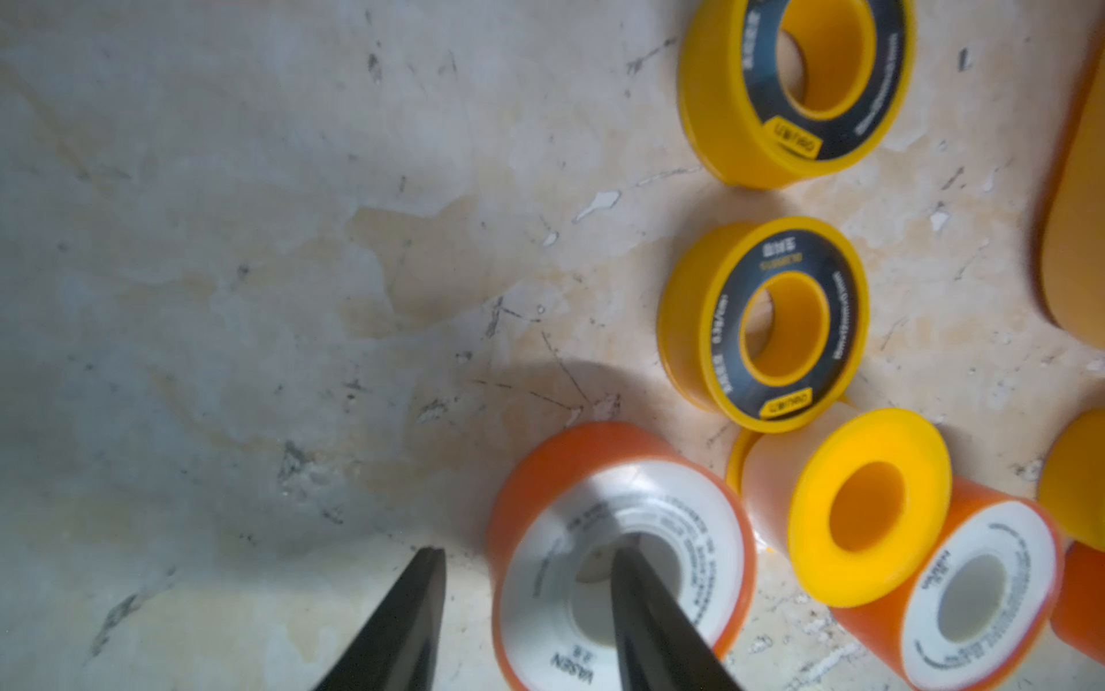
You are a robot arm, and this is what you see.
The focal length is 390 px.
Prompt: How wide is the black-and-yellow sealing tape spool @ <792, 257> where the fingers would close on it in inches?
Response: Approx. 2.3 inches.

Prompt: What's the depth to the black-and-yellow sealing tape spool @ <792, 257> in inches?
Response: Approx. 4.1 inches.

